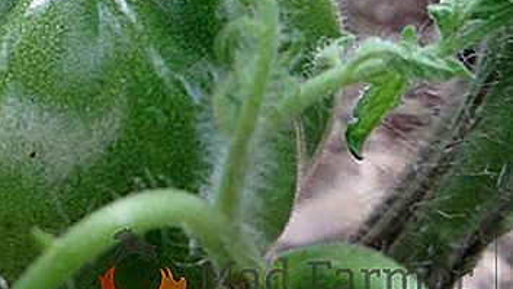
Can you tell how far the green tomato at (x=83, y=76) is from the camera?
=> about 293 mm
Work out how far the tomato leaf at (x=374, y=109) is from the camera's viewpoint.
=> about 291 mm
